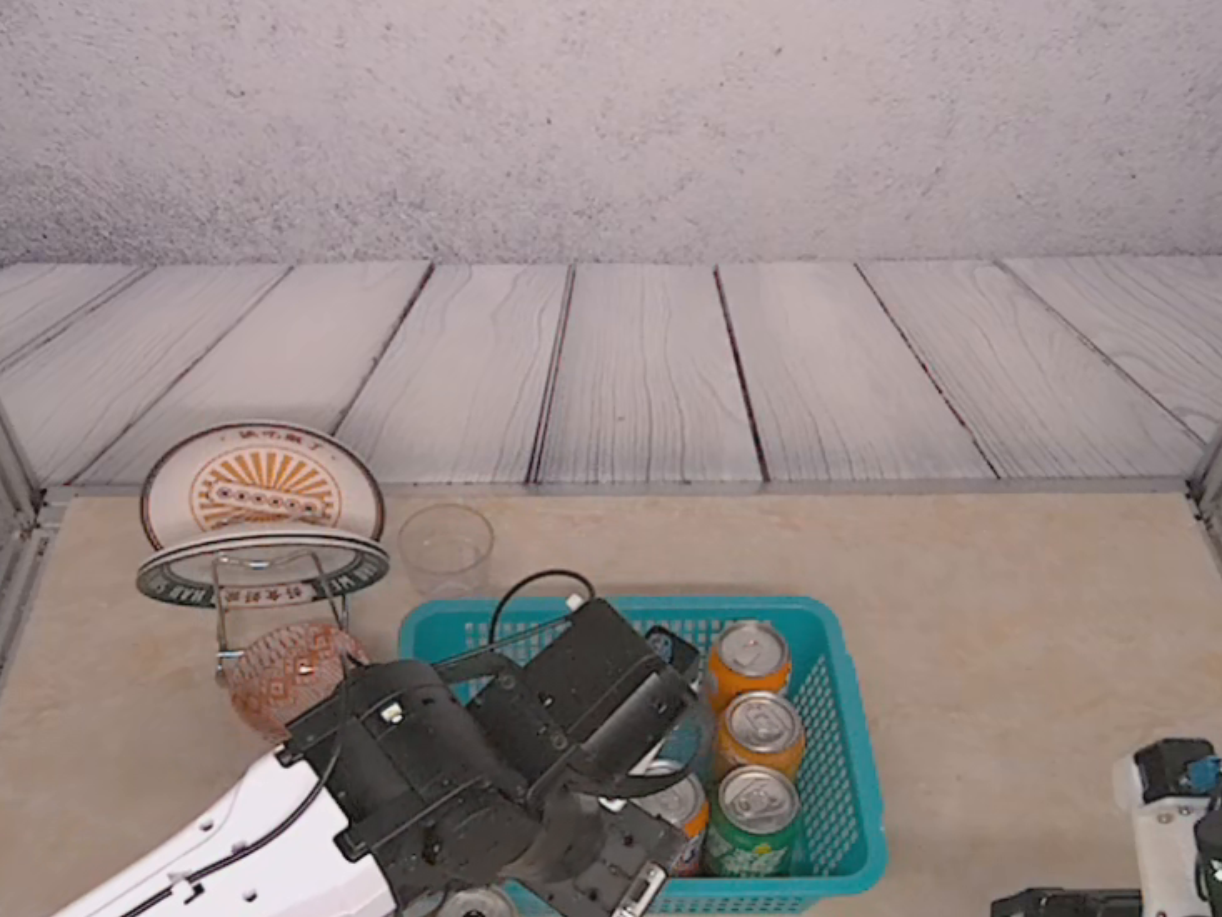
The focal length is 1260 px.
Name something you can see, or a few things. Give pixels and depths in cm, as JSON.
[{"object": "green soda can", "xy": [757, 816], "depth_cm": 87.5}, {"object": "upright plate with sunburst", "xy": [235, 476], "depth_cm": 103.1}, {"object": "green rimmed flat plate", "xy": [257, 567], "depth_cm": 99.7}, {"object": "clear drinking glass", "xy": [447, 546], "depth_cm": 113.5}, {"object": "metal wire plate rack", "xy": [322, 596], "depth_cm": 107.3}]
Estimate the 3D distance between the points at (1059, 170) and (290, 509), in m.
0.685
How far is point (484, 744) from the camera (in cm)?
48.0
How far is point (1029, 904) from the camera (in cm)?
64.7
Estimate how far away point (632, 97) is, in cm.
96.7
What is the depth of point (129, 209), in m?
1.042
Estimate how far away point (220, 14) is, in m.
0.918
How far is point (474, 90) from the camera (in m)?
0.963
